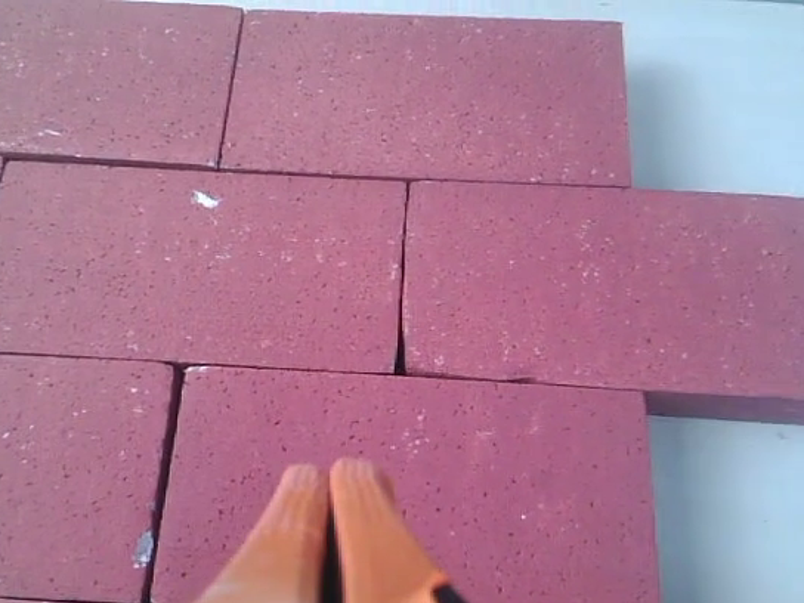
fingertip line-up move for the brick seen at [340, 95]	0.7 centimeters right; 4.7 centimeters up
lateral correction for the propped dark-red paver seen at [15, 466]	left
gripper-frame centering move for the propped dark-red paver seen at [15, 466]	16.0 centimeters left; 12.7 centimeters down
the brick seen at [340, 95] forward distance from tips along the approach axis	36.5 centimeters
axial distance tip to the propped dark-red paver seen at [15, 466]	22.5 centimeters
